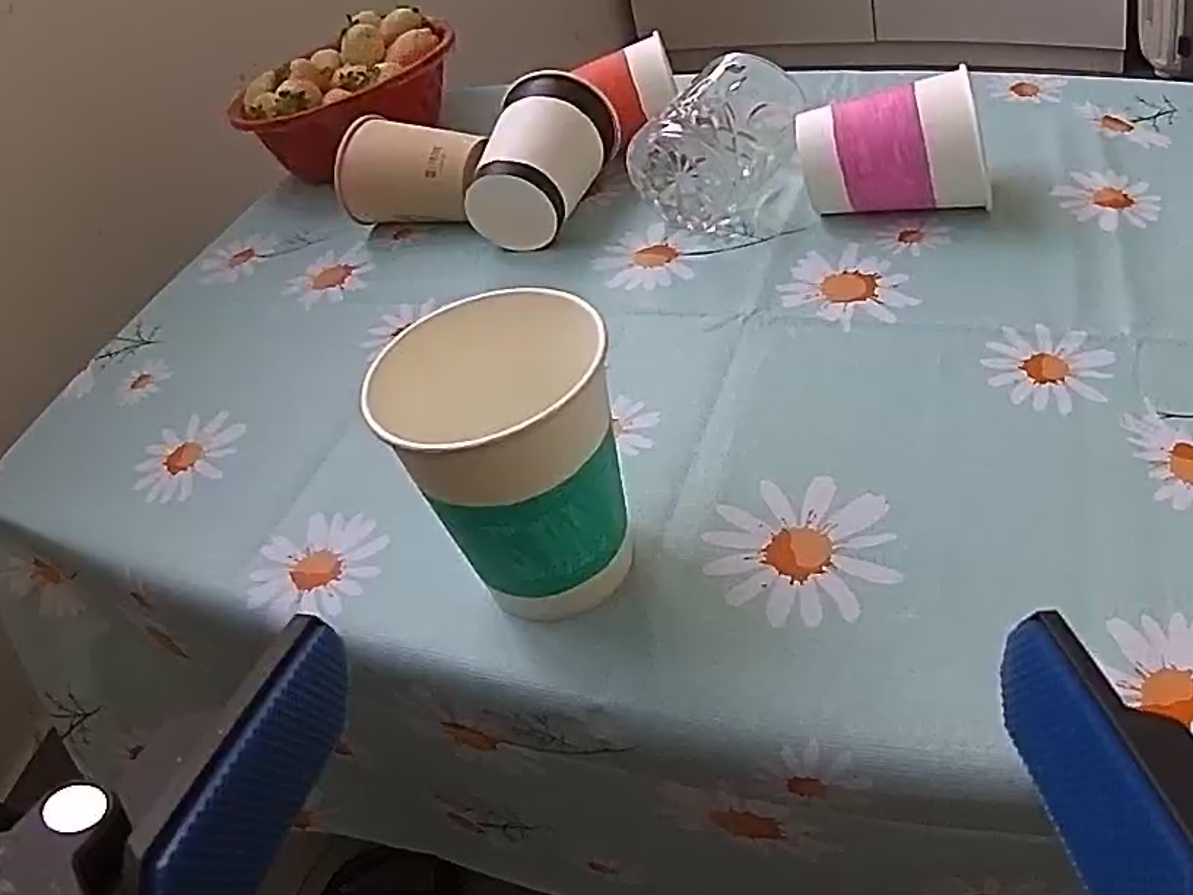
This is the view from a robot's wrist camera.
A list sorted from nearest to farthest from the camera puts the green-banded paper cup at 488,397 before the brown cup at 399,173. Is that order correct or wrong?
correct
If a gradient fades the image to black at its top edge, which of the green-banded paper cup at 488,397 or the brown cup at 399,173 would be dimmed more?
the brown cup
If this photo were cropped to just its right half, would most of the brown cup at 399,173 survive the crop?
no
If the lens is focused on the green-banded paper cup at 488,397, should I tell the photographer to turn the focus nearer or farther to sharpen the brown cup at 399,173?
farther
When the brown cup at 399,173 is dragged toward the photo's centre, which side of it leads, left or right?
right
